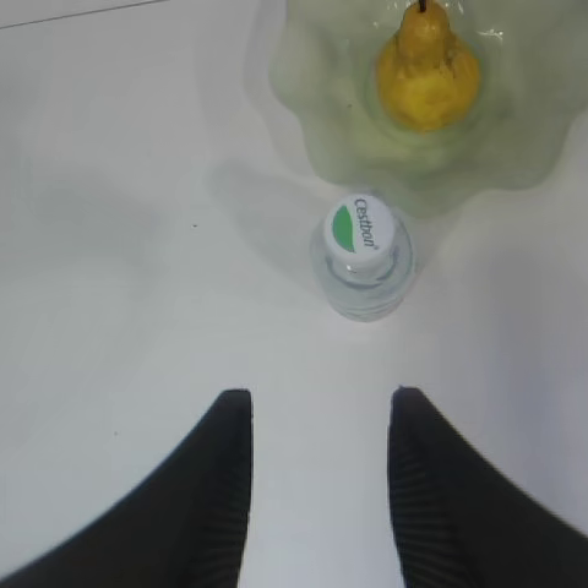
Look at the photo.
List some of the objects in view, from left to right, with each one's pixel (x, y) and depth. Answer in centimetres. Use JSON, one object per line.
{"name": "clear plastic water bottle", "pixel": [363, 255], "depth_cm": 26.2}
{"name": "yellow pear", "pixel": [428, 79], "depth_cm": 39.4}

